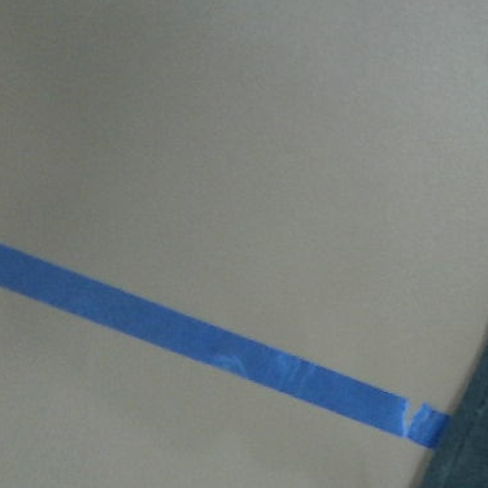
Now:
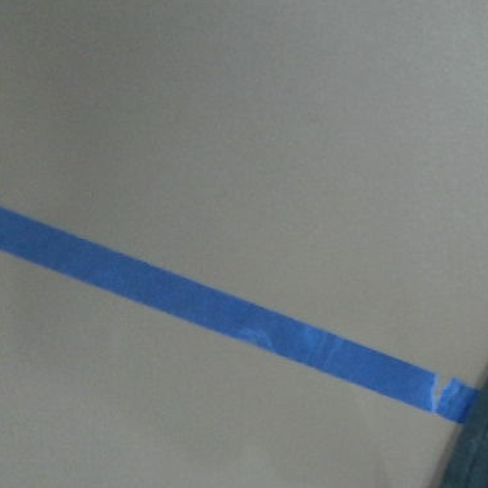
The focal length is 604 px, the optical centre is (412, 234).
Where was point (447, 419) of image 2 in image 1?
[418, 444]
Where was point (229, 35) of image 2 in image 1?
[205, 68]
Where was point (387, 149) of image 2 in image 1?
[360, 180]
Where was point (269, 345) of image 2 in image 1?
[242, 372]
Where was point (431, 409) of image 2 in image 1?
[402, 434]
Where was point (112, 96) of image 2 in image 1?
[89, 127]
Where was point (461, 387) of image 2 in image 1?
[432, 412]
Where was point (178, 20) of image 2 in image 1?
[155, 52]
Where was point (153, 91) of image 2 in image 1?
[130, 122]
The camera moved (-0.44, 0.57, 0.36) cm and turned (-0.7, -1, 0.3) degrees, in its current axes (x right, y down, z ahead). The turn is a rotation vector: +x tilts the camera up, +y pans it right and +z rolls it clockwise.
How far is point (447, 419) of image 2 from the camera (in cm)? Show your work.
Match in image 1: (418, 444)
Lens distortion: small
Corrected for the turn = (418, 444) rotated by (0.7, 1, -0.3) degrees = (430, 436)
Parallax in x = 430 - 447 = -17 px
Pixels from centre = 430 - 412 = 18 px
Depth = (focal length * move right - pixels from centre * move ahead) / parallax = (604 * (-0.44) - 18 * 0.36) / (-17) = (-265.76 - 6.48) / (-17) = -272.24 / (-17) = 16.0 cm
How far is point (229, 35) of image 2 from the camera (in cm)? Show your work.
Match in image 1: (205, 68)
Lens distortion: small
Corrected for the turn = (205, 68) rotated by (0.7, 1, -0.3) degrees = (215, 62)
Parallax in y = 62 - 35 = 27 px
Pixels from centre = 62 - 234 = -172 px
Depth = (focal length * move down - pixels from centre * move ahead) / parallax = (604 * 0.57 - (-172) * 0.36) / 27 = (344.28 - (-61.92)) / 27 = 406.2 / 27 = 15.0 cm
